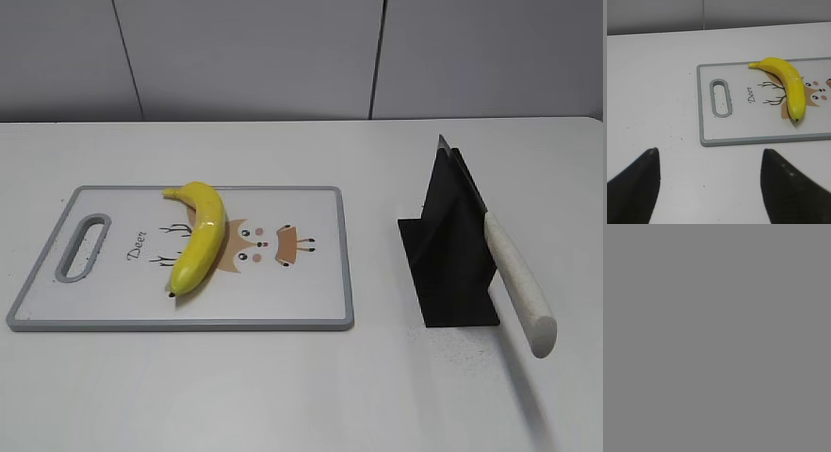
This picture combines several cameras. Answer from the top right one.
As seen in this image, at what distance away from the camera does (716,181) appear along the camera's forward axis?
0.376 m

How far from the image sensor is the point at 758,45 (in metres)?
0.628

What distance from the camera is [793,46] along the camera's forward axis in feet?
2.052

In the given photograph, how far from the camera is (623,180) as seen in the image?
8.4cm

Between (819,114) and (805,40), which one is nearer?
(819,114)

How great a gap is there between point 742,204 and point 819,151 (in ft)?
0.559

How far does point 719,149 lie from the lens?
415 millimetres

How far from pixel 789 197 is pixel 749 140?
33.8cm

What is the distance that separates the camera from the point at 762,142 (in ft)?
1.401

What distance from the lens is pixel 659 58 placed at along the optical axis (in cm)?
58.7

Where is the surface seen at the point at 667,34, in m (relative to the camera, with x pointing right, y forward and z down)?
(-0.153, 0.664, -0.228)

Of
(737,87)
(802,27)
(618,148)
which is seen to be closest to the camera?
(618,148)

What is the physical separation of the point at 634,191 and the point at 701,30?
2.268 ft

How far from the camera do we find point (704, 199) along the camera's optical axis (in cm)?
35.7

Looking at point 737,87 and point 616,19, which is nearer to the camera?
point 737,87

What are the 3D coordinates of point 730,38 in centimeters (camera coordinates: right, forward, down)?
(3.2, 65.2, -21.0)

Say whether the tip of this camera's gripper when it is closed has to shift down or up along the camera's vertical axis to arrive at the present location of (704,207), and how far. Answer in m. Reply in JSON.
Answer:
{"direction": "down", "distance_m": 0.115}

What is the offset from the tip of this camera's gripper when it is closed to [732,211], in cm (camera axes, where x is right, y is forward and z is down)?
(2.4, 22.7, 11.8)

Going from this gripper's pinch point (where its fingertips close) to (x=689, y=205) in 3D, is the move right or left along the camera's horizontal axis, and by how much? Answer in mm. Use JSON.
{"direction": "left", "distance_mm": 40}

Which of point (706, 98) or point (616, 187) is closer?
point (616, 187)

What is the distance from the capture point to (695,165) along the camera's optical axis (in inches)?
15.48

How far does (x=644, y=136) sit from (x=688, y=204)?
0.154 m

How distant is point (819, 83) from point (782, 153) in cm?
21.2

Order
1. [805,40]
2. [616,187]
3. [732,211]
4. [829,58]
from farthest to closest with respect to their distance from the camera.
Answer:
[805,40], [829,58], [732,211], [616,187]

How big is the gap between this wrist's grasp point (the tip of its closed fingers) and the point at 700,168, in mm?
278

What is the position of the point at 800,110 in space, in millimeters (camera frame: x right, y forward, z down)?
(152, 437, -3)
